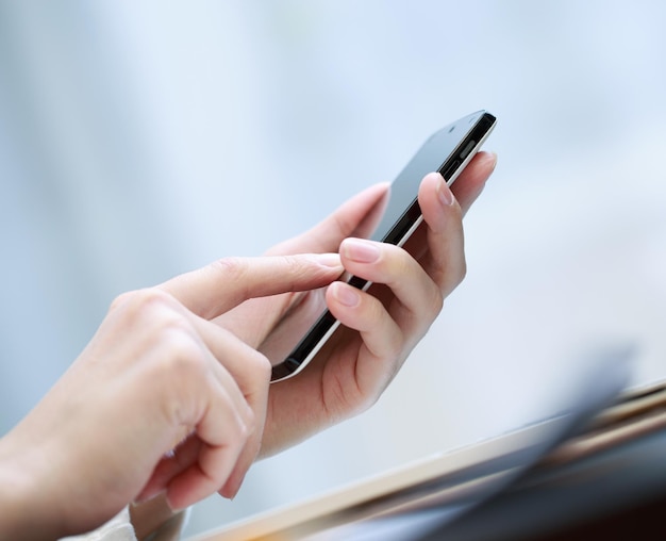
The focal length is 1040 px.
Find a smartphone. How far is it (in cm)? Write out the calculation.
Pixel: (390, 226)
Endpoints: (273, 381), (480, 111)
Size in pixels = √((480 − 273)² + (381 − 111)²) = 340 px
Real size ≈ 13.0 cm
Depth = focal length × real size / size in pixels = 1040 × 13.0 / 340 = 39.8 cm
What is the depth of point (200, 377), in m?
0.307
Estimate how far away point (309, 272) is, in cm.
38.2
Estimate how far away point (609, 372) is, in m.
0.264
